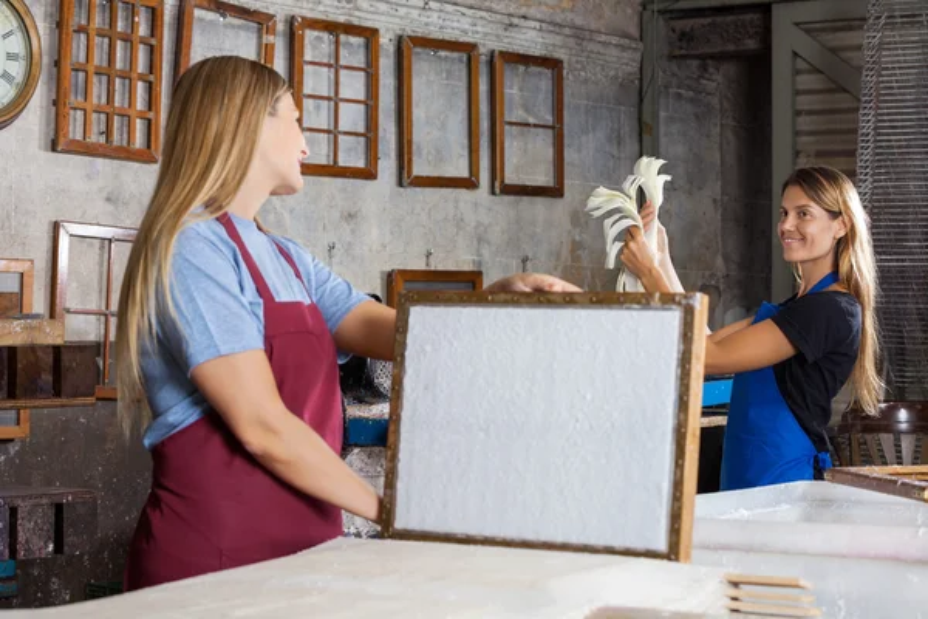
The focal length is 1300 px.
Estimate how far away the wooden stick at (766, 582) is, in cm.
174.7
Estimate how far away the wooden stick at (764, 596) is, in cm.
169.7
